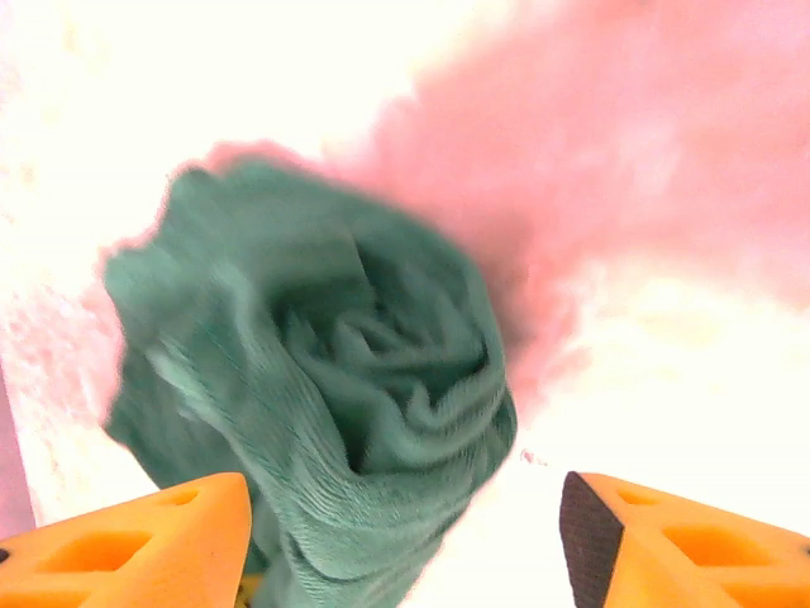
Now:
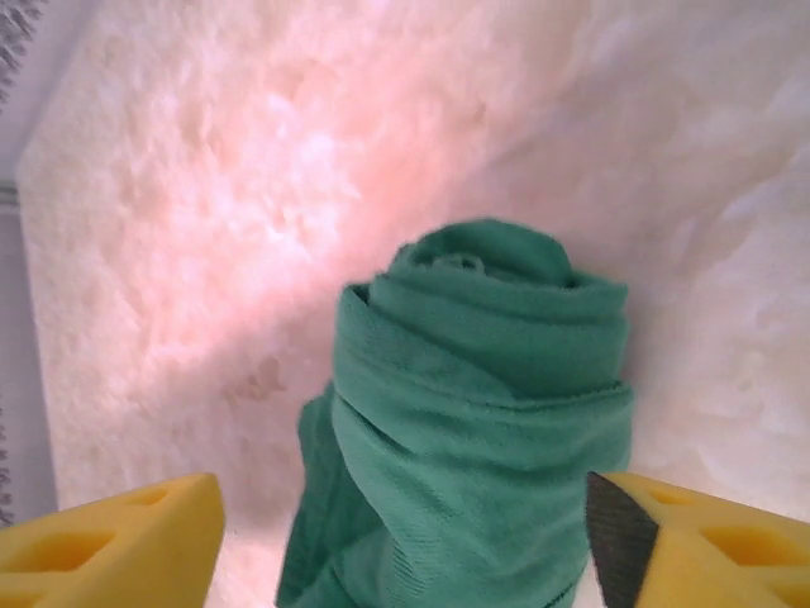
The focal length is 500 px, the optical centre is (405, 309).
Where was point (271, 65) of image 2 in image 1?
out of view
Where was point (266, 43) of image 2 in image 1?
out of view
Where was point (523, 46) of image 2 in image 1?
out of view
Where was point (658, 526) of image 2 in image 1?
on the gripper
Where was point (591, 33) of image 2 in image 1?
out of view
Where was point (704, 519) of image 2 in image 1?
on the gripper
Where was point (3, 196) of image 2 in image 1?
out of view
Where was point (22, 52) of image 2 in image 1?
out of view
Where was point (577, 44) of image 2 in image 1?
out of view
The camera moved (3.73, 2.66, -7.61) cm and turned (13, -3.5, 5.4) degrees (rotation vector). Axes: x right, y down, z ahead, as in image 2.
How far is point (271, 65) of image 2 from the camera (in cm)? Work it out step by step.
Same point in image 1: out of view, so can't triangulate
Estimated depth ≈ 32.9 cm
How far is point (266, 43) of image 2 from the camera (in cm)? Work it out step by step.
Same point in image 1: out of view, so can't triangulate
Estimated depth ≈ 33.1 cm
